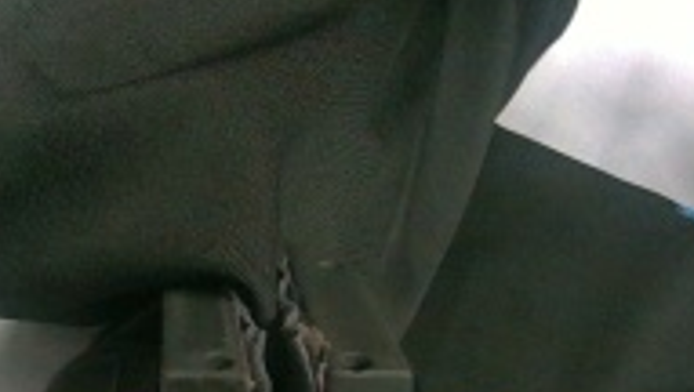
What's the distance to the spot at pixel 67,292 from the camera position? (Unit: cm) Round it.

About 10cm from the camera.

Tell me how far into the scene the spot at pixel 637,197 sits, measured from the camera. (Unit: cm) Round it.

About 28cm.

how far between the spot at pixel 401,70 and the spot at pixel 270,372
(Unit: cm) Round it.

Straight line: 9cm.

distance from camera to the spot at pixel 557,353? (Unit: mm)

About 225mm from the camera.

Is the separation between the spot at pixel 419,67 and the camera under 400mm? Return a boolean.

true

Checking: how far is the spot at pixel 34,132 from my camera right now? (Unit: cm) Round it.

The depth is 10cm.

